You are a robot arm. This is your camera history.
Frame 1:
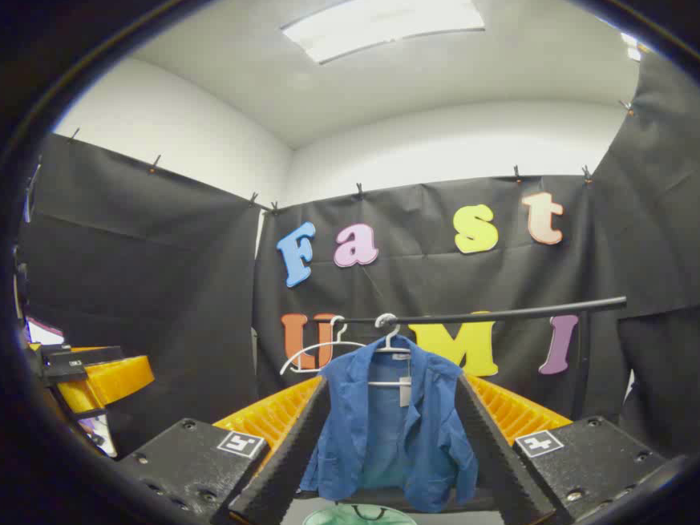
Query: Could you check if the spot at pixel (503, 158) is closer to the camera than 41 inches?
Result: no
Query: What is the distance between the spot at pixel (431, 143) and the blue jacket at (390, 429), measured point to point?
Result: roughly 82.8 inches
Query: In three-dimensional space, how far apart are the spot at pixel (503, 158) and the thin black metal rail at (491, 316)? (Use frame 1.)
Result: roughly 68.5 inches
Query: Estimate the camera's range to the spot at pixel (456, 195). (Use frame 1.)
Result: roughly 43.3 inches
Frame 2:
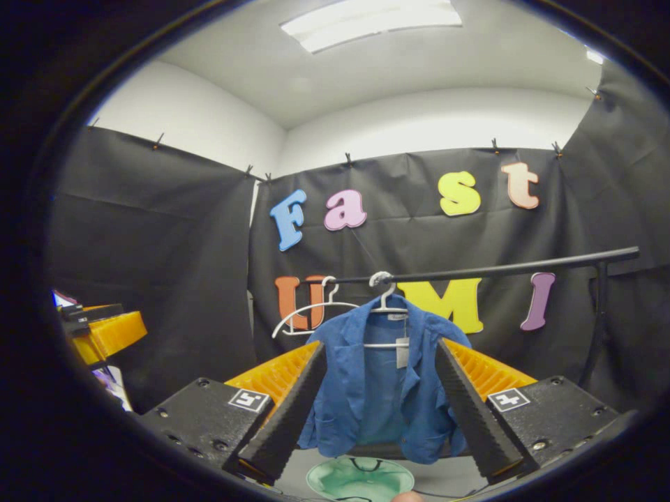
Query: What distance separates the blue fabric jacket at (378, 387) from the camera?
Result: roughly 17.4 inches
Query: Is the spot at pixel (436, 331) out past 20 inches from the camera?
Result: no
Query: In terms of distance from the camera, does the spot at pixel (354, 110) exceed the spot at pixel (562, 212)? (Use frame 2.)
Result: yes
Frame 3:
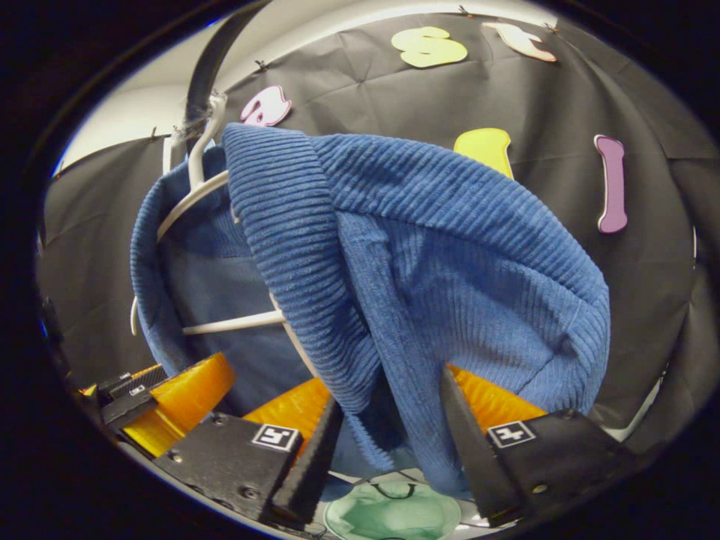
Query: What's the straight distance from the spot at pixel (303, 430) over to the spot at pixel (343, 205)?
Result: roughly 4.1 inches
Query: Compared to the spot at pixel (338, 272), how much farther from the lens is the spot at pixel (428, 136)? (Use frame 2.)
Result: roughly 17.4 inches
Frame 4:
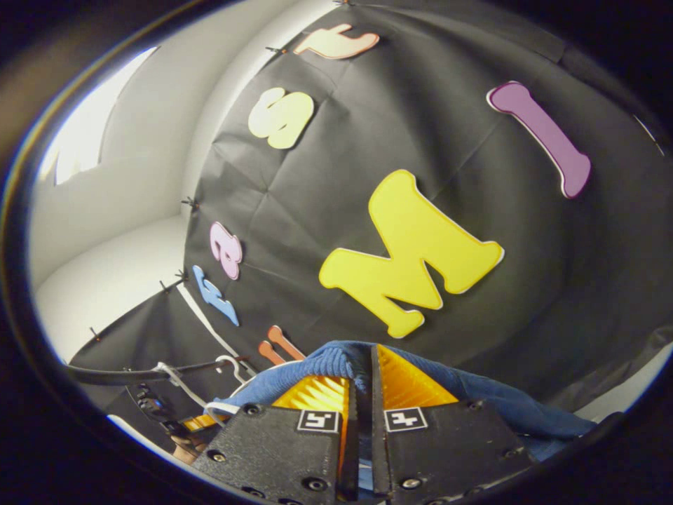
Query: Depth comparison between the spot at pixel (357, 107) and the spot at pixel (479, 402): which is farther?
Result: the spot at pixel (357, 107)
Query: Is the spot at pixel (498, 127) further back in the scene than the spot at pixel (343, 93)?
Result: no
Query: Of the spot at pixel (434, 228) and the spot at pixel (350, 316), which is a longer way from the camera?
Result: the spot at pixel (350, 316)
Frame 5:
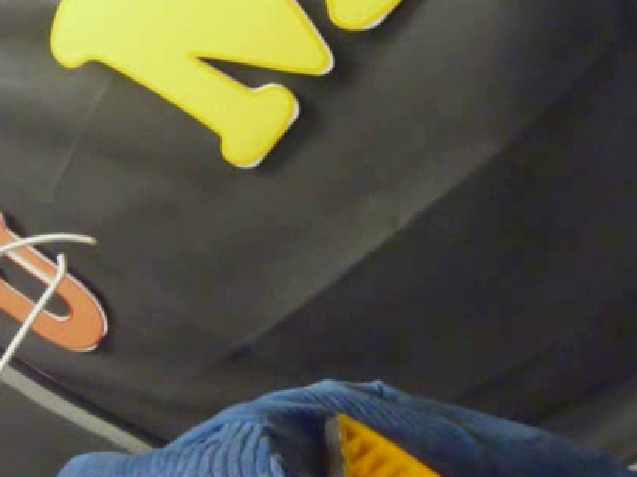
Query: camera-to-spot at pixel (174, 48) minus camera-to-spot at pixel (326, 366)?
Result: roughly -10.7 inches
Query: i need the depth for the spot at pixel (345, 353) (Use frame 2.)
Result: roughly 17.3 inches
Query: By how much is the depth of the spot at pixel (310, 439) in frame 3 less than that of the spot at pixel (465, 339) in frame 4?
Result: 13.8 inches
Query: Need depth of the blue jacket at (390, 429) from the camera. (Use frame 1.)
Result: roughly 19.9 inches
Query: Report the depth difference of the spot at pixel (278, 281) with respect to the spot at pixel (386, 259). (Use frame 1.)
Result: roughly 8.1 inches
